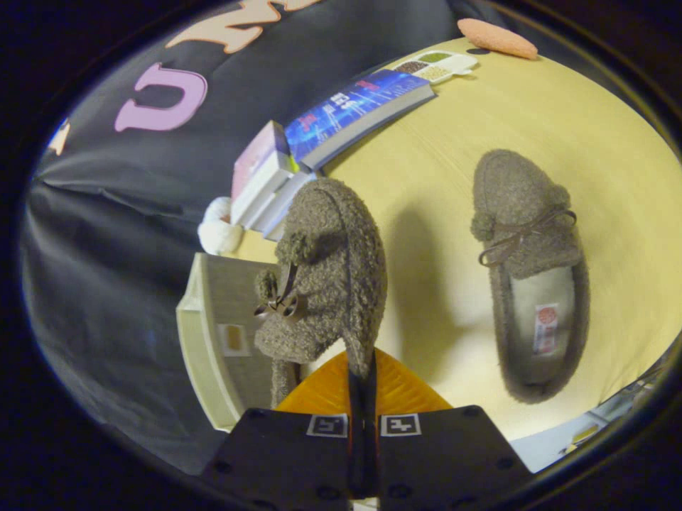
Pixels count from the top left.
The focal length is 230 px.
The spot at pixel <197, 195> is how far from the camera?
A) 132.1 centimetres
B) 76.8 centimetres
B

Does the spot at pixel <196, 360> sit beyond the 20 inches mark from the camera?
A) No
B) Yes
A

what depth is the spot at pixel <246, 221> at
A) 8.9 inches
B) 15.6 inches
B

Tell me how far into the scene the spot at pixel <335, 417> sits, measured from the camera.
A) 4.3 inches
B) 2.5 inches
B

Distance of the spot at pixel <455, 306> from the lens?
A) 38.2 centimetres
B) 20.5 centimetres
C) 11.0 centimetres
B

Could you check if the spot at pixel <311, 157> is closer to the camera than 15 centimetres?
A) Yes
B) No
B

